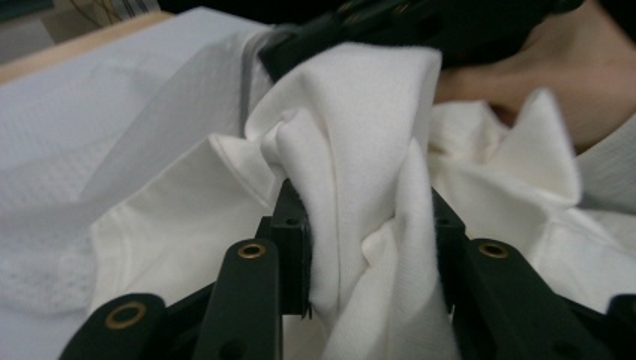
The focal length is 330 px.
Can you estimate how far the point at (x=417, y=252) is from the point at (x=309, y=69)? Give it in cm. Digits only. 6.3
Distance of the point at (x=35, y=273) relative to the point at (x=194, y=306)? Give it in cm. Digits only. 18.7
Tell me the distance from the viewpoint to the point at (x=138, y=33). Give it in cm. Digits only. 42.5
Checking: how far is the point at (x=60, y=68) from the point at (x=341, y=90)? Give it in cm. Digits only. 39.6
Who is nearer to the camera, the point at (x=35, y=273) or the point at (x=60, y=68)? point at (x=35, y=273)
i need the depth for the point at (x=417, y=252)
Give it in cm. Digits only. 7.6
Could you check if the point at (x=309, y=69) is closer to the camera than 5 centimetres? no
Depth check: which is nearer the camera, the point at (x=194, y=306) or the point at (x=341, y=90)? point at (x=194, y=306)
